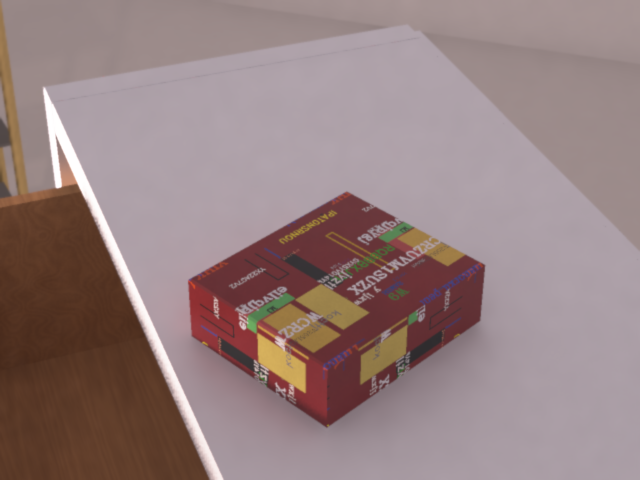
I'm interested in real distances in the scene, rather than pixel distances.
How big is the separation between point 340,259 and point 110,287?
0.780ft

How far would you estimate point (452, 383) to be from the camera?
19.44 inches

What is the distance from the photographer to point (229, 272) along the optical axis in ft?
1.646

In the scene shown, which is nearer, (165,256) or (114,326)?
(165,256)

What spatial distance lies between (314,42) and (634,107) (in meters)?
3.186

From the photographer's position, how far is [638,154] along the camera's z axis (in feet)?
11.689

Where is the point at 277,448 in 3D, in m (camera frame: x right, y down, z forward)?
(-0.015, 0.072, 0.466)

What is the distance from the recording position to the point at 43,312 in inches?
27.85

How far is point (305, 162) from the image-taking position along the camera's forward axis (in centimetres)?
61.9

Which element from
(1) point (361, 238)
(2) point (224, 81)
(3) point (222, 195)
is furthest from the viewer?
(2) point (224, 81)

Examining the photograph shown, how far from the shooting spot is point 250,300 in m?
0.488

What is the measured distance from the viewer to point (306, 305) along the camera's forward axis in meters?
0.486

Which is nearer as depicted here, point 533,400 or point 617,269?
point 533,400

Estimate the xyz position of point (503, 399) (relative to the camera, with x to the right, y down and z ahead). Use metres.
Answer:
(0.066, 0.057, 0.487)

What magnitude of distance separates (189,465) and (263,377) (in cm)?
18.6

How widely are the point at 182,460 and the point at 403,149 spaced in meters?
0.187

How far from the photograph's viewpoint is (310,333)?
0.472m

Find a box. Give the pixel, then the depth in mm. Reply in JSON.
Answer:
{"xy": [336, 305], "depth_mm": 486}
